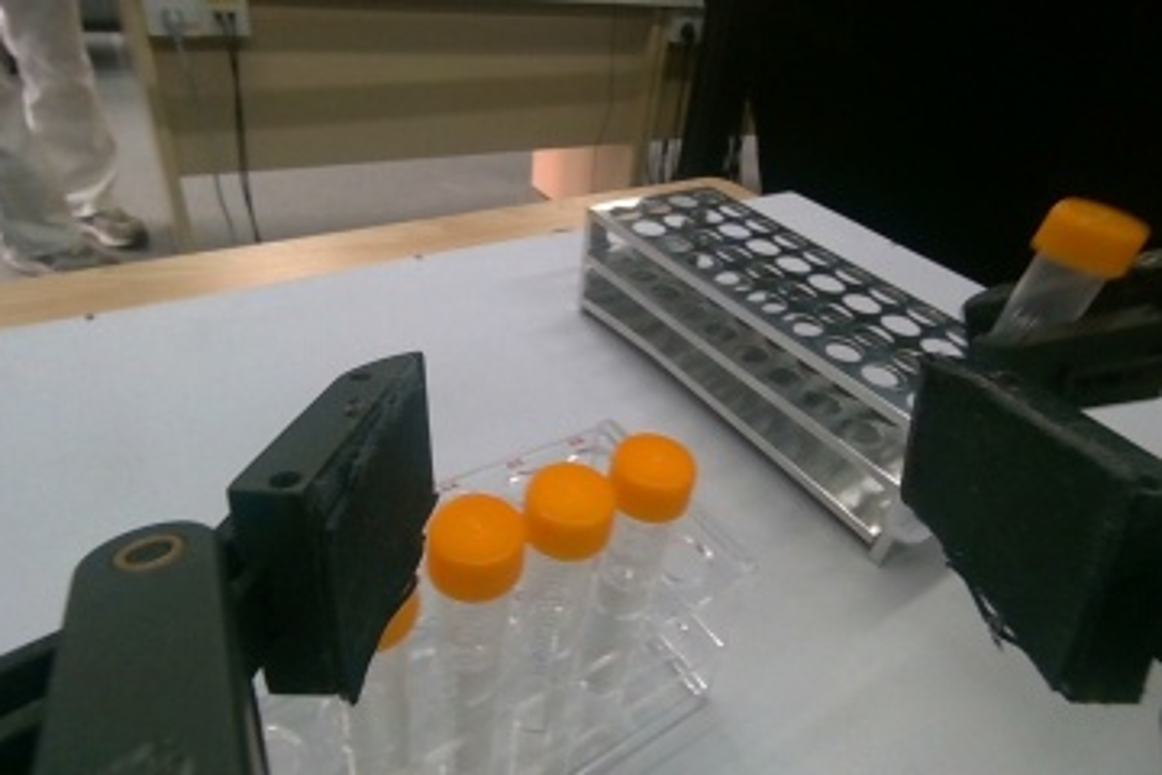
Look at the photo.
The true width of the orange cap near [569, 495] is 1.8 centimeters.
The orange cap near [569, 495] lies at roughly 15.5 centimeters from the camera.
